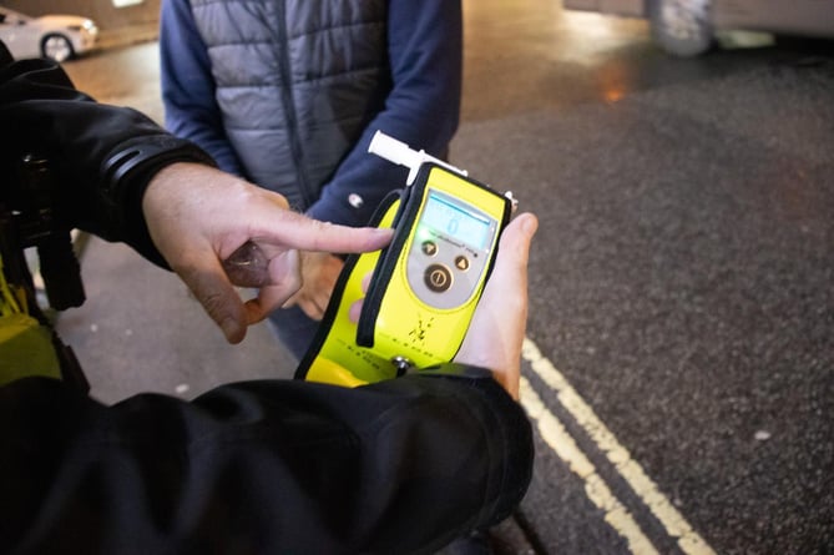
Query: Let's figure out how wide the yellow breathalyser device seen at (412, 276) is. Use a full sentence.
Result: The real-world width of the yellow breathalyser device seen at (412, 276) is close to 8.5 cm.
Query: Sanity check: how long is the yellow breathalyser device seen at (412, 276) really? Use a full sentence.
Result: The real-world length of the yellow breathalyser device seen at (412, 276) comes to approximately 15.8 cm.
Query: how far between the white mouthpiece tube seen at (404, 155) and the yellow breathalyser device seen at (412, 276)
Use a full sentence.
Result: From the white mouthpiece tube seen at (404, 155) to the yellow breathalyser device seen at (412, 276) it is 9.8 cm.
